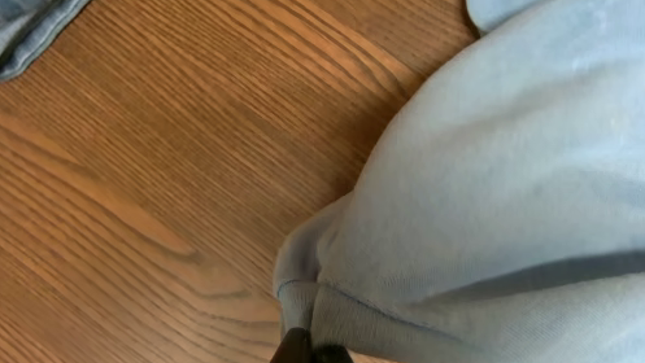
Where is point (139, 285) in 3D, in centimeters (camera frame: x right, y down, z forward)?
(-11.6, 6.6, 26.2)

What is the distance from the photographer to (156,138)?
0.843 feet

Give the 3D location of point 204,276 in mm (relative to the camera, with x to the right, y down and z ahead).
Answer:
(-73, 59, 257)

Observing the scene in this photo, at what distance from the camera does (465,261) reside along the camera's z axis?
0.209m

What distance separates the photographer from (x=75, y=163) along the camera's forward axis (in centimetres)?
26.3

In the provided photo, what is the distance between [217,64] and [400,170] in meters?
0.127

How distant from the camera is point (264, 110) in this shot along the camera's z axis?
250mm

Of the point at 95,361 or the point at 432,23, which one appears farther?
the point at 95,361

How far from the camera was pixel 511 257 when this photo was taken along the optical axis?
0.214 meters

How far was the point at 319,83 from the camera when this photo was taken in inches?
9.69

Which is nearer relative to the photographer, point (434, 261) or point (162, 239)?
point (434, 261)

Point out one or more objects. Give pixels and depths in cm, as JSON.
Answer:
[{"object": "blue T-shirt", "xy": [522, 214], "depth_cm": 21.5}]

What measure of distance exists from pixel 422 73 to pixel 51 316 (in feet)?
0.919

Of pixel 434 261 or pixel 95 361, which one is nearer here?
pixel 434 261

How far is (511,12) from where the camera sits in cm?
23.1

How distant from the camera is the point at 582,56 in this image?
22.2cm

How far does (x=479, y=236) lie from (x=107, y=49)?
241mm

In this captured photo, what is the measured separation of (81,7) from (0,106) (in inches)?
3.33
